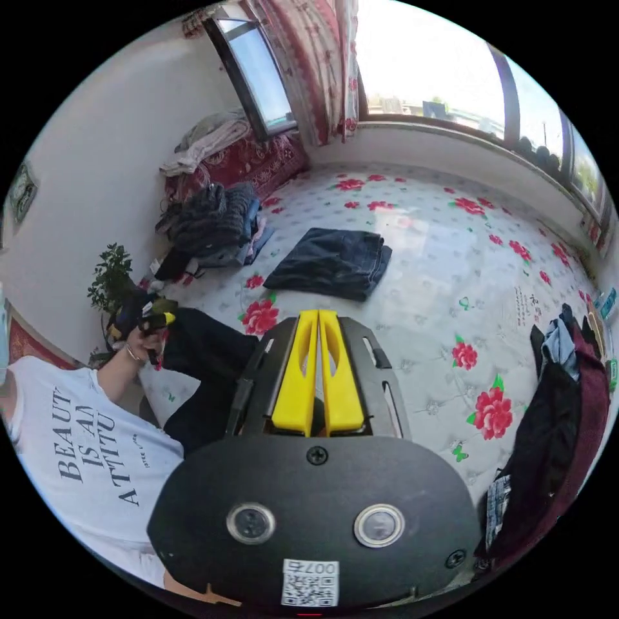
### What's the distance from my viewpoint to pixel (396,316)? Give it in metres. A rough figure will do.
Roughly 0.46 meters.

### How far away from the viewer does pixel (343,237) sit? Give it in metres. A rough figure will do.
That's 0.58 meters.

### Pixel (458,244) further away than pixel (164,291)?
No.

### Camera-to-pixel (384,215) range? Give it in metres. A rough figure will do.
The camera is 0.70 meters from pixel (384,215).

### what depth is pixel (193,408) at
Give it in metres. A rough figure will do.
Depth: 0.42 meters.

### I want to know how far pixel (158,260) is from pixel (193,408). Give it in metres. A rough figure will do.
Roughly 1.17 meters in a straight line.

